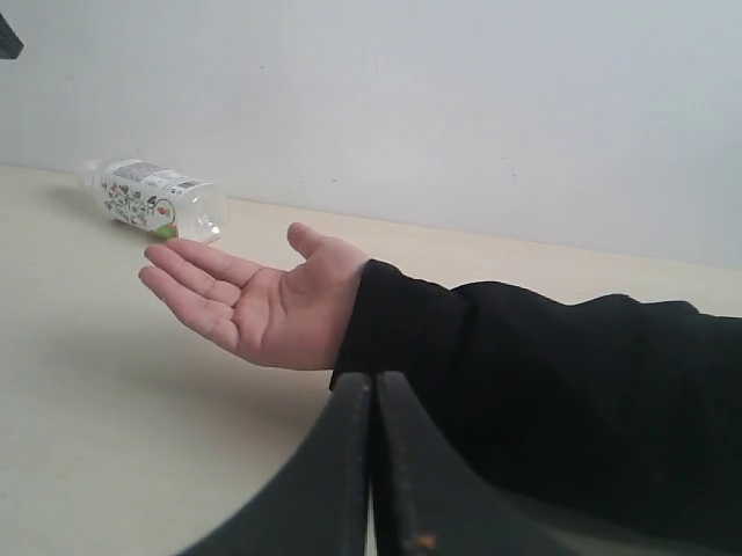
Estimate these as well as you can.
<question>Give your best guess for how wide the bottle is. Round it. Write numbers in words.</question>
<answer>Seven centimetres.</answer>
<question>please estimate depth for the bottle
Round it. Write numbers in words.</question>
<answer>Fifty-seven centimetres.</answer>
